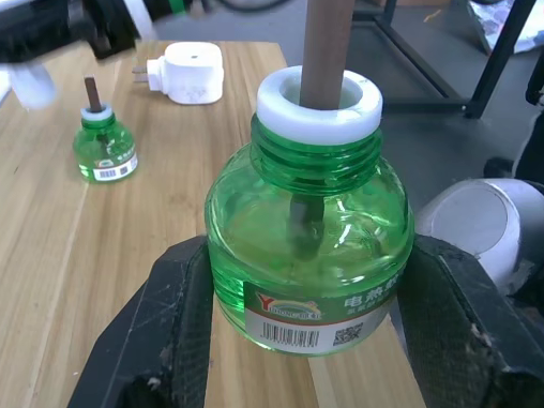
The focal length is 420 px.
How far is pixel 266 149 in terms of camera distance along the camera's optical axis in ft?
0.24

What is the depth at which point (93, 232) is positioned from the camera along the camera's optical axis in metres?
0.27

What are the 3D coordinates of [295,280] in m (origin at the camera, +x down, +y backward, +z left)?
(0.014, -0.077, -0.004)

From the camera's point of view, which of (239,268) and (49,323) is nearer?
(239,268)

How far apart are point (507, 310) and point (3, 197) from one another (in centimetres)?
31.4

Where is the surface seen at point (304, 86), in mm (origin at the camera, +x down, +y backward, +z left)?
(-20, -71, -5)

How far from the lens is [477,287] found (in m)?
0.07

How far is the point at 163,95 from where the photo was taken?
1.363 ft

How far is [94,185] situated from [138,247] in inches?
2.96

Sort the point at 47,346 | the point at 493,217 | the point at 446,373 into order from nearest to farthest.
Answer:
the point at 446,373
the point at 47,346
the point at 493,217

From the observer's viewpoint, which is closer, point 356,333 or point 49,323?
point 356,333

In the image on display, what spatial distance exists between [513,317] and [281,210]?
4.1cm

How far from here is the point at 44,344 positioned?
0.684 ft

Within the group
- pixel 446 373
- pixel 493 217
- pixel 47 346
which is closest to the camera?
pixel 446 373

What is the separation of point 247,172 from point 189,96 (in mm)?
342

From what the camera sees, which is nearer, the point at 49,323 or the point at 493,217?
the point at 49,323

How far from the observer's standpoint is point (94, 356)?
0.06 metres

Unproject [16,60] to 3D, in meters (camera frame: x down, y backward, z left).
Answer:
(-0.079, -0.230, 0.140)

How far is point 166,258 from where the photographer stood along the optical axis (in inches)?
3.27

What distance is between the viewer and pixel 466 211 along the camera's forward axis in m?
0.32

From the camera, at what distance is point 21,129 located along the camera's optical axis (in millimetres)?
352

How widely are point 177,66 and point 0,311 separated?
0.830ft
